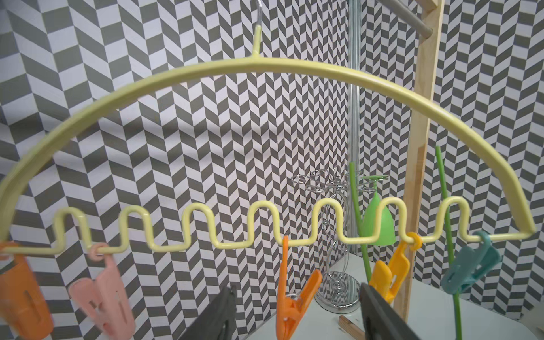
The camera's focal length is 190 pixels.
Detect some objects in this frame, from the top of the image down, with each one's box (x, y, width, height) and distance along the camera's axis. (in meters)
wooden frame: [393, 0, 52, 322]; 0.243 m
chrome metal stand: [292, 167, 68, 147]; 0.535 m
pink clothespin: [68, 243, 67, 97]; 0.108 m

